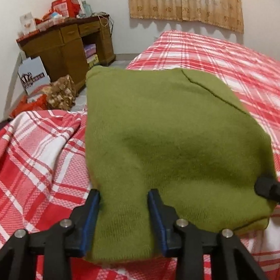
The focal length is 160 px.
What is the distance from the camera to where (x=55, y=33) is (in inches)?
38.32

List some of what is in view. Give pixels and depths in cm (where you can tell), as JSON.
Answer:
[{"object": "bed", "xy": [253, 87]}, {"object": "cluttered wooden table", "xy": [72, 46], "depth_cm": 118.6}]

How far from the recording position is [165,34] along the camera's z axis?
34.57 inches

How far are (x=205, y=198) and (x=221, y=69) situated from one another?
414 mm

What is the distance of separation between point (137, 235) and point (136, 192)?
1.12 inches

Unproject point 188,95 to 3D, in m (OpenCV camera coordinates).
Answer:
(0.053, -0.047, 0.158)

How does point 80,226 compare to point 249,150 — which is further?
point 249,150

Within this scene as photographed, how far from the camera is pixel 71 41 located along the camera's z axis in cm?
115.2

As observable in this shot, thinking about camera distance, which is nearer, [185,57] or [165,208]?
[165,208]

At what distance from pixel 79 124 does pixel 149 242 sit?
18.1cm

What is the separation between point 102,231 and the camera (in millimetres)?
83

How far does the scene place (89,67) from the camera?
1.68 m

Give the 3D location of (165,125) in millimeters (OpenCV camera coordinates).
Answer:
(20, -11, 120)

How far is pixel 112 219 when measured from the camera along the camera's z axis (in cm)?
8.6

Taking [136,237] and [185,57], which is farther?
[185,57]

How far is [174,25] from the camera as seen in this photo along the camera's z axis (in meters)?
1.63

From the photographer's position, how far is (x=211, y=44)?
0.72 meters

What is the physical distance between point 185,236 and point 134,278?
70mm
